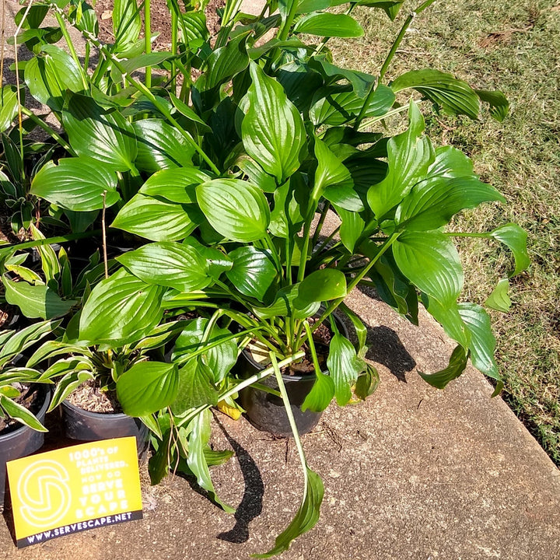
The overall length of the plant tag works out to 0.18 m.
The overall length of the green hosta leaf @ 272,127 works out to 0.16 m.
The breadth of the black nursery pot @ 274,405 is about 0.16 m.
